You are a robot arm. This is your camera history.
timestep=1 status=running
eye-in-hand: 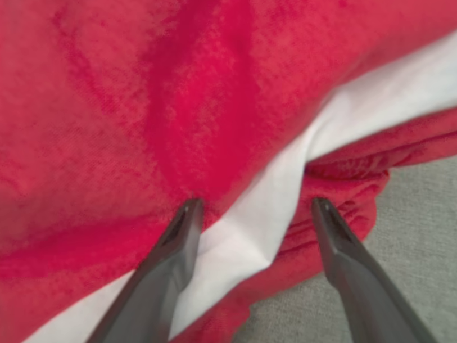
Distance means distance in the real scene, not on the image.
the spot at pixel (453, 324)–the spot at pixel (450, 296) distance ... 1.1 cm
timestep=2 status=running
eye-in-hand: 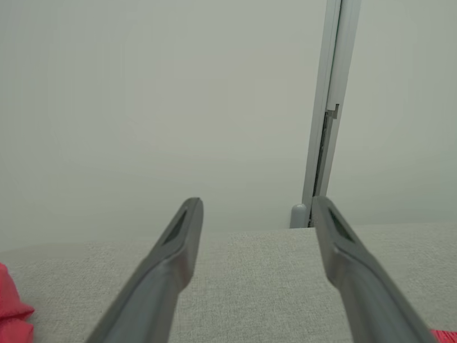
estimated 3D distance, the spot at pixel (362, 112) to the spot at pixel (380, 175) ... 18.6 cm
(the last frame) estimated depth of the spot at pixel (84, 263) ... 34.5 cm
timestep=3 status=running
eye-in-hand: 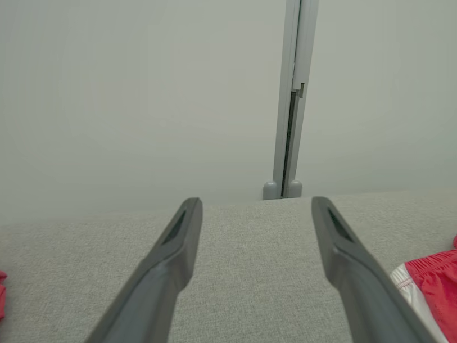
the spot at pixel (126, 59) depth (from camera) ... 61.3 cm
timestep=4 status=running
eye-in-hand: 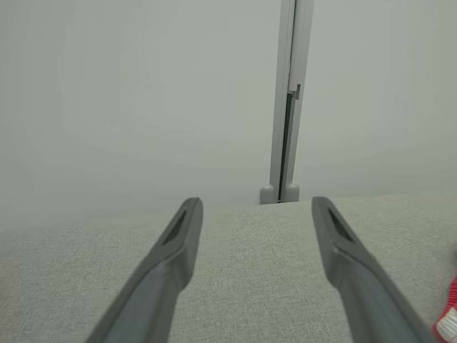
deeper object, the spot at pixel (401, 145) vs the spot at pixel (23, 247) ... the spot at pixel (401, 145)
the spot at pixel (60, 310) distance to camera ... 25.1 cm
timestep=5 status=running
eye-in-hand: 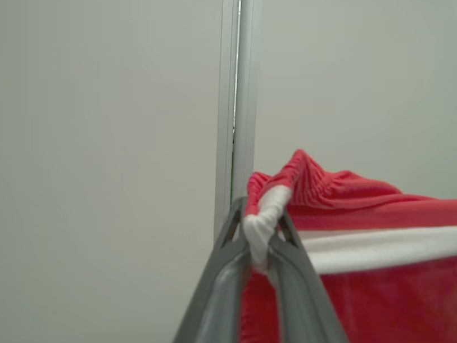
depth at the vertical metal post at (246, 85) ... 47.8 cm
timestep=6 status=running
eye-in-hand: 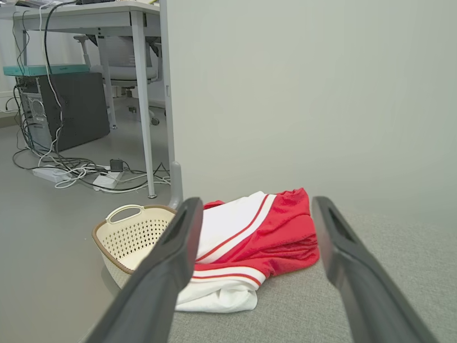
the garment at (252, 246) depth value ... 31.8 cm
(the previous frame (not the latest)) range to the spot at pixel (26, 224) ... 40.0 cm
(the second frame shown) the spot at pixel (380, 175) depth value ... 70.2 cm
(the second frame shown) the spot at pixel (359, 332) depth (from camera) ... 6.1 cm
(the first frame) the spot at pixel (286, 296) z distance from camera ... 11.5 cm
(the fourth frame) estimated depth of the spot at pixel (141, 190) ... 72.3 cm
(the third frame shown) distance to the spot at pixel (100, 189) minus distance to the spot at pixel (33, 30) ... 15.5 cm
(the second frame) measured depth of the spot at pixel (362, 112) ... 63.8 cm
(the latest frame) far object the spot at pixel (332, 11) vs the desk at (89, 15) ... the desk at (89, 15)
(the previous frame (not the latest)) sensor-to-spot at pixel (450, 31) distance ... 63.3 cm
